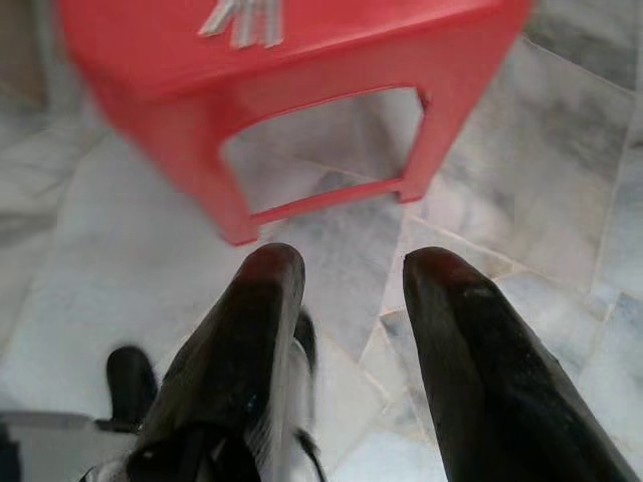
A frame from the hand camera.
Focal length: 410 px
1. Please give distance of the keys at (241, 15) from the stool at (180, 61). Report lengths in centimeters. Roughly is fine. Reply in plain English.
A string stretched from the keys at (241, 15) to the stool at (180, 61) would measure 4 centimetres.
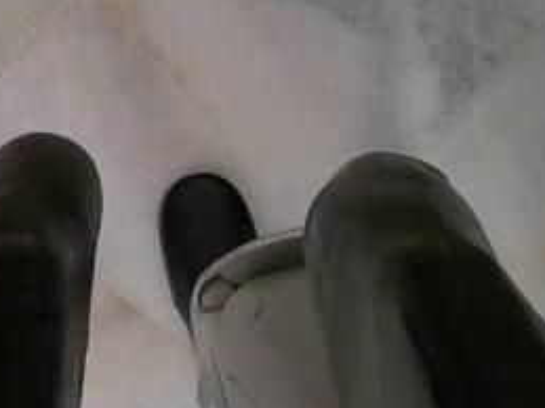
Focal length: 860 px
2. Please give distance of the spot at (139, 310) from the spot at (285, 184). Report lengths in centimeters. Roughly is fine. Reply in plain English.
A string stretched from the spot at (139, 310) to the spot at (285, 184) would measure 14 centimetres.
